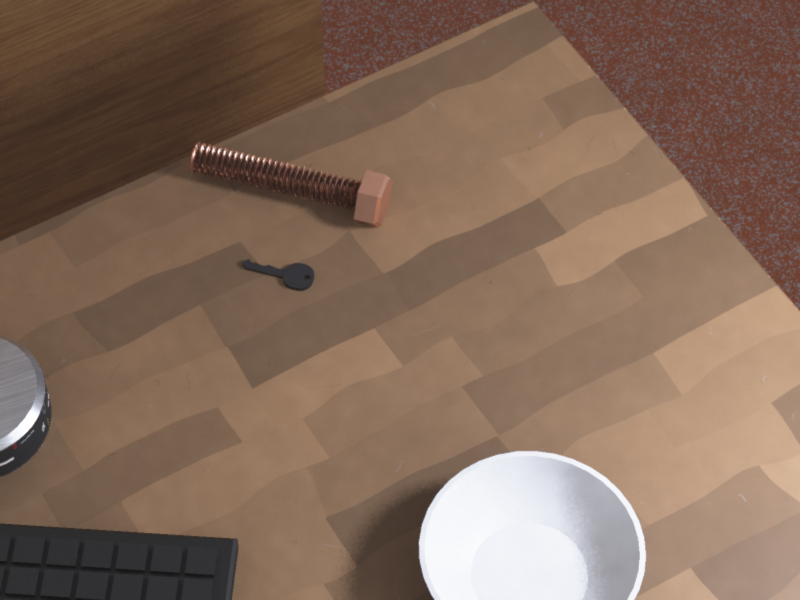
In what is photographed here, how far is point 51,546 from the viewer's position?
44.13 inches

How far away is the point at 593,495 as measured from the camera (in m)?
1.13

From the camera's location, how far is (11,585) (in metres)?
1.11

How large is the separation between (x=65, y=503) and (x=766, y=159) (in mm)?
1436

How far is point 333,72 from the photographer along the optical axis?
2494mm

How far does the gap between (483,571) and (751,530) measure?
15.4cm

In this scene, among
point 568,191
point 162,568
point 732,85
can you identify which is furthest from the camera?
point 732,85

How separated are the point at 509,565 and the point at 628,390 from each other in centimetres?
13.8

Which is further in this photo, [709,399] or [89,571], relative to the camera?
[709,399]

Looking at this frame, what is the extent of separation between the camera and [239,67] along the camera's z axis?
1795mm

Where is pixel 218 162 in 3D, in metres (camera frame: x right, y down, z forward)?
(-0.112, -0.085, 1.268)

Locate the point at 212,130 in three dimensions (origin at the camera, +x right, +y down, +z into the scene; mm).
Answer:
(-168, -152, 1840)

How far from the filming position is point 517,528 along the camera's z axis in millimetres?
1143

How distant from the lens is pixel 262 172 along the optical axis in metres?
1.26

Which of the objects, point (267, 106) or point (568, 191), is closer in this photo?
point (568, 191)

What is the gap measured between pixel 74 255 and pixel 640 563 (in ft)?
1.31

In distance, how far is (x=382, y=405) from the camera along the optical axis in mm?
1193
